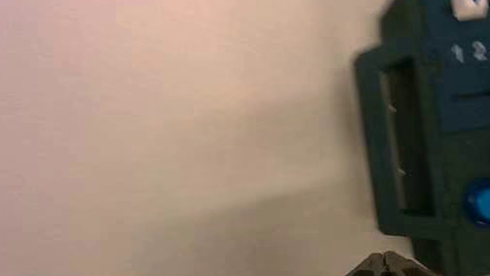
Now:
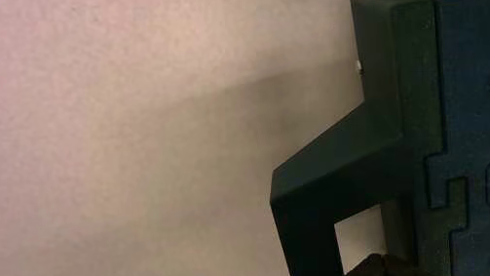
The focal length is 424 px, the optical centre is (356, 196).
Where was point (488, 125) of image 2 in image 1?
[442, 26]
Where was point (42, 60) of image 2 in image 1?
[231, 44]
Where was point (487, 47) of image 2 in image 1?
out of view
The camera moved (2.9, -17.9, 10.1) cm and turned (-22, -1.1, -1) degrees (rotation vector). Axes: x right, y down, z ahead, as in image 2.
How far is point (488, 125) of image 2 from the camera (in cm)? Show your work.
In image 1: (442, 26)
Lens distortion: small
Without the rotation = (442, 26) rotated by (22, 1.1, 1) degrees = (482, -211)
Parallax in y = -211 - 125 = -336 px
Pixels from centre = -211 - 196 = -407 px
Depth = (focal length * move down - pixels from centre * move ahead) / parallax = (424 * (-17.9) - (-407) * 10.1) / (-336) = (-7589.6 - (-4110.7)) / (-336) = -3478.9 / (-336) = 10.4 cm
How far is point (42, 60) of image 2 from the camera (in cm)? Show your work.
In image 1: (231, 44)
Lens distortion: small
Without the rotation = (231, 44) rotated by (22, 1.1, 1) degrees = (214, -183)
Parallax in y = -183 - 60 = -243 px
Pixels from centre = -183 - 196 = -379 px
Depth = (focal length * move down - pixels from centre * move ahead) / parallax = (424 * (-17.9) - (-379) * 10.1) / (-243) = (-7589.6 - (-3827.9)) / (-243) = -3761.7 / (-243) = 15.5 cm
